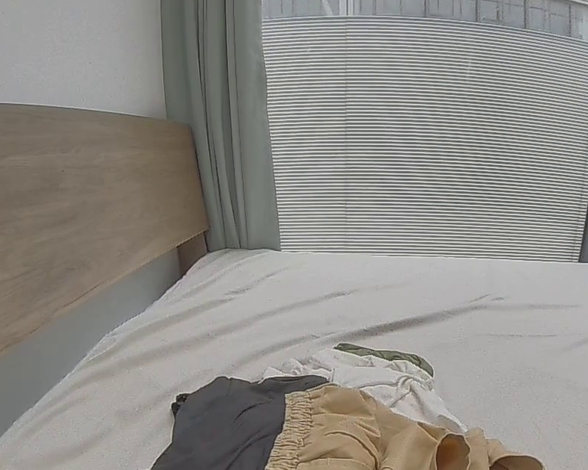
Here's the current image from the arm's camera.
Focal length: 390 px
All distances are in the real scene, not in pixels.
The Euclidean distance from the spot at (109, 302) to the spot at (548, 42) measures 6 ft.
Looking through the camera, the spot at (119, 22) is about 3 ft away.
With the spot at (482, 424) set to zero depth, the spot at (330, 86) sits at 3 ft.
